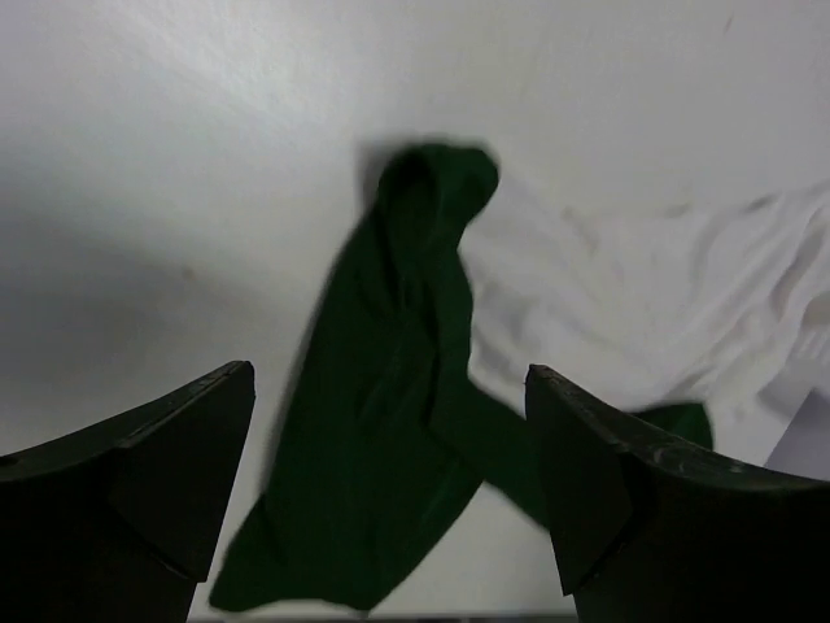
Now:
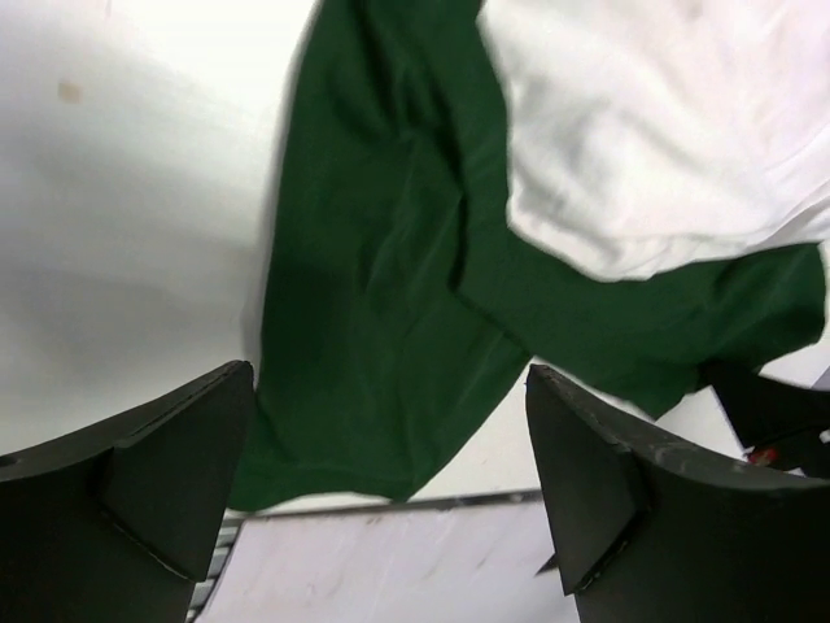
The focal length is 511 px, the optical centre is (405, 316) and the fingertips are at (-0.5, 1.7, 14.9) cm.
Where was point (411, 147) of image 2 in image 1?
[404, 322]
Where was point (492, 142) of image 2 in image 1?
[460, 320]
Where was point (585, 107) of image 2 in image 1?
[523, 302]
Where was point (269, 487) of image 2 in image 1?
[257, 588]
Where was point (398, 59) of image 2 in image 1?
[403, 266]
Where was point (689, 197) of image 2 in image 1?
[600, 364]
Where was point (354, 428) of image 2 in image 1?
[336, 536]
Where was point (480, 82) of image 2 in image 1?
[455, 281]
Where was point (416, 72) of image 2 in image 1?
[415, 274]
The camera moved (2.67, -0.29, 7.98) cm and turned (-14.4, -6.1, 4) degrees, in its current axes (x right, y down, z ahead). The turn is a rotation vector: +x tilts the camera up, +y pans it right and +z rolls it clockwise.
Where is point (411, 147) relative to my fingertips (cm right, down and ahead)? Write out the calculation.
Match in image 1: (404, 322)
Lens distortion: small
Corrected for the turn = (404, 322) rotated by (14.4, 6.1, -4) degrees = (455, 189)
Disparity in x = 455 - 411 = 44 px
Pixels from centre = 455 - 405 = 50 px
Depth = (focal length * move right - pixels from centre * move ahead) / disparity = (511 * 2.67 - 50 * 7.98) / 44 = (1364.37 - 399) / 44 = 965.37 / 44 = 21.9 cm
Right of the camera = (x - centre x) * depth / focal length = (411 - 405) * 21.9 / 511 = 0.3 cm
Down from the camera = (y - centre y) * depth / focal length = (147 - 316) * 21.9 / 511 = -7.2 cm
Offset = (right, down, depth) - fingertips = (0.3, -7.2, 21.9) - (-0.5, 1.7, 14.9) = (0.8, -8.9, 7.0) cm
If I closed now, would that point be between the fingertips? no
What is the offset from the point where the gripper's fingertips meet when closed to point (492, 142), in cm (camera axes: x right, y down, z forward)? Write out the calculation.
Match in image 1: (460, 320)
Lens distortion: small
Corrected for the turn = (460, 320) rotated by (14.4, 6.1, -4) degrees = (514, 182)
Disparity in y = 182 - 142 = 40 px
Pixels from centre = 182 - 316 = -134 px
Depth = (focal length * move down - pixels from centre * move ahead) / disparity = (511 * (-0.29) - (-134) * 7.98) / 40 = (-148.19 - (-1069.32)) / 40 = 921.13 / 40 = 23.0 cm
Right of the camera = (x - centre x) * depth / focal length = (492 - 405) * 23.0 / 511 = 3.9 cm
Down from the camera = (y - centre y) * depth / focal length = (142 - 316) * 23.0 / 511 = -7.8 cm
Offset = (right, down, depth) - fingertips = (3.9, -7.8, 23.0) - (-0.5, 1.7, 14.9) = (4.4, -9.5, 8.1) cm
If I closed now, would that point be between the fingertips? no
